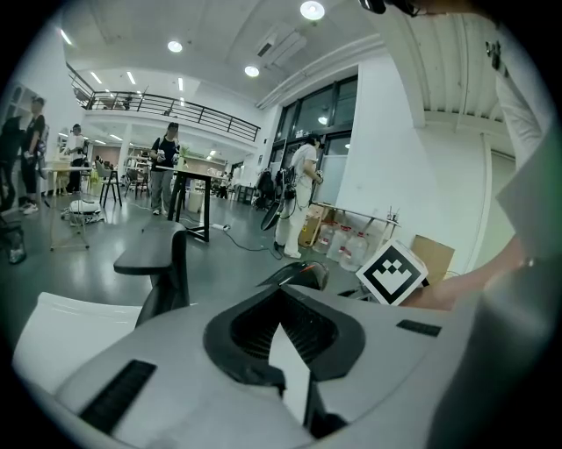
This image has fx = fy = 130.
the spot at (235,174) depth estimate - 20 feet
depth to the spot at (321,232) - 7 feet
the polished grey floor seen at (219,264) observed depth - 4 feet
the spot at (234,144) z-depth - 17 feet
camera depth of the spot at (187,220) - 6 feet
